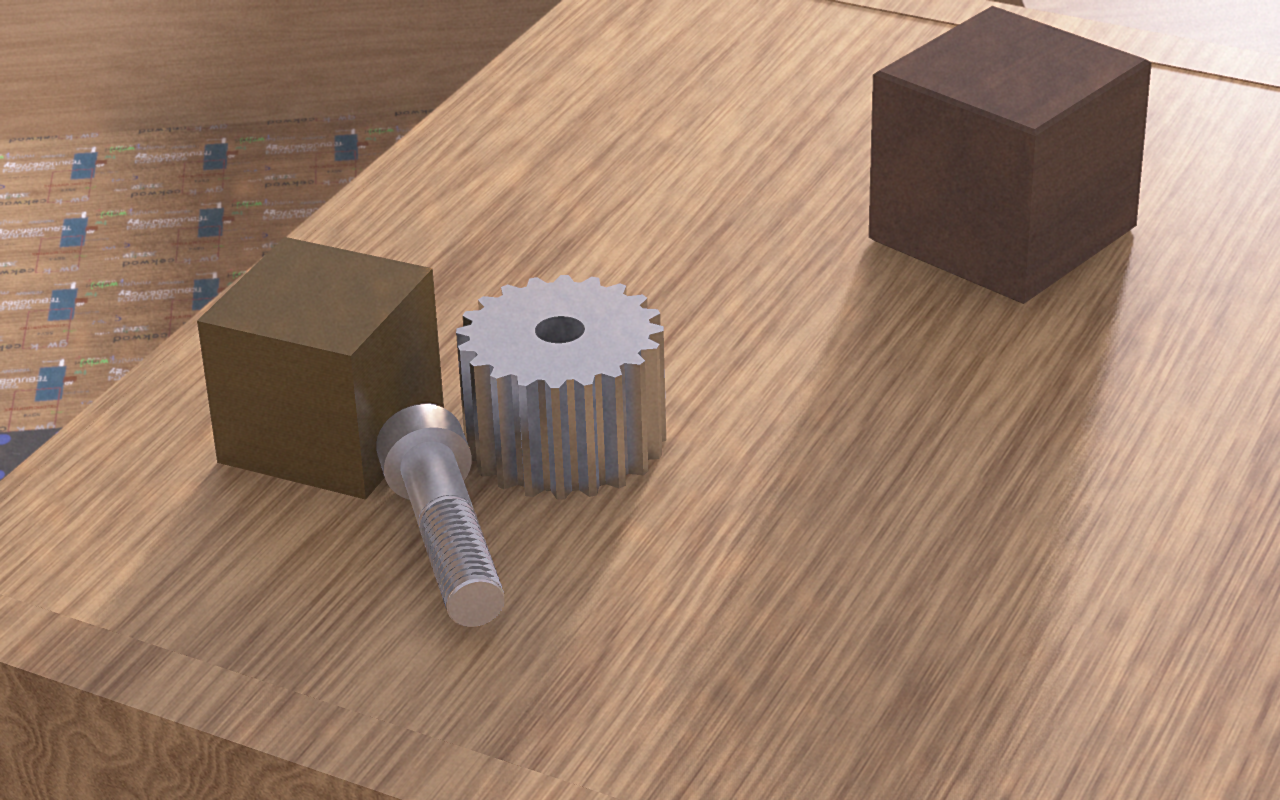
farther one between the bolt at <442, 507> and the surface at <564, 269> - The surface at <564, 269>.
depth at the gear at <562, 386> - 453 millimeters.
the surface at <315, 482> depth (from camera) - 470 millimeters.
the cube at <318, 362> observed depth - 454 millimeters.
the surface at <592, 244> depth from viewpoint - 536 millimeters.
